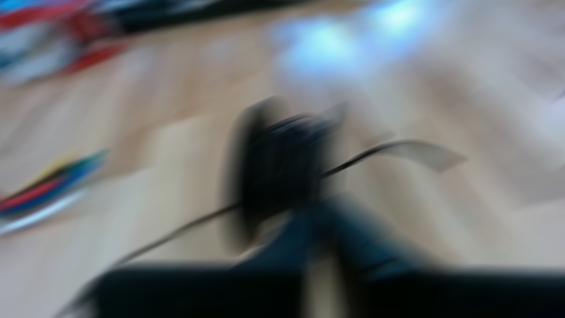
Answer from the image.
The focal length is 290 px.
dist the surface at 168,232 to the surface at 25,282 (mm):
79
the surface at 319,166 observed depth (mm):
114
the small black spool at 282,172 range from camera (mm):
118
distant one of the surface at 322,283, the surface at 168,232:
surface at 168,232
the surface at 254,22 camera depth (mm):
377
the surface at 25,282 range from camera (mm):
156
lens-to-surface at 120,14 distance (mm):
401
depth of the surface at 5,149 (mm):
244
